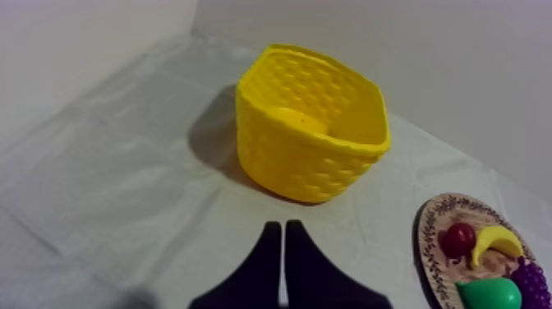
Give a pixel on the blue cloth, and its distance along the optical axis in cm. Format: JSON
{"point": null, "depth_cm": null}
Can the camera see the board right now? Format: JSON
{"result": true}
